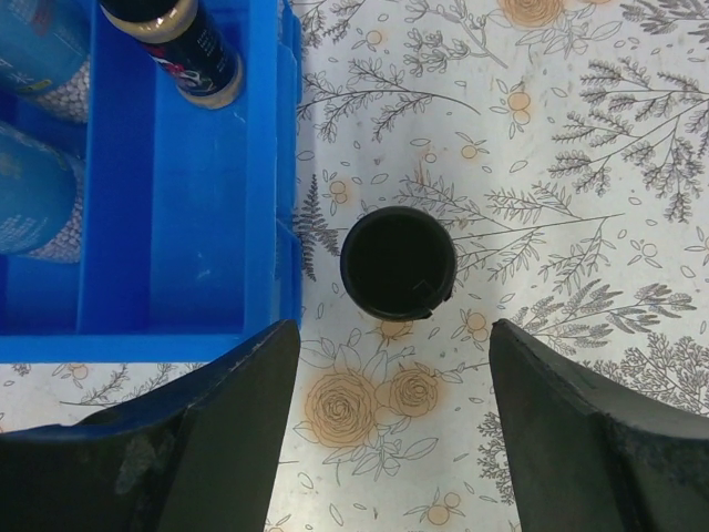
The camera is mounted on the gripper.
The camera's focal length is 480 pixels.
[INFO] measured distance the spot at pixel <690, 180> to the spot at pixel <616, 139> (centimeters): 5
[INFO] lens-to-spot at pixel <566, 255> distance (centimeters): 26
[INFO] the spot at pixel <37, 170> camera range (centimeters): 22
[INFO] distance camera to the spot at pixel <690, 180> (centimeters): 26
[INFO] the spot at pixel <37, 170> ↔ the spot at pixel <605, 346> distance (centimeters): 29
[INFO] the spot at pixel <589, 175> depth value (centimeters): 26
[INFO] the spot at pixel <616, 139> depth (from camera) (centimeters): 27
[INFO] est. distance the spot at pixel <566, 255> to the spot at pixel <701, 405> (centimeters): 11
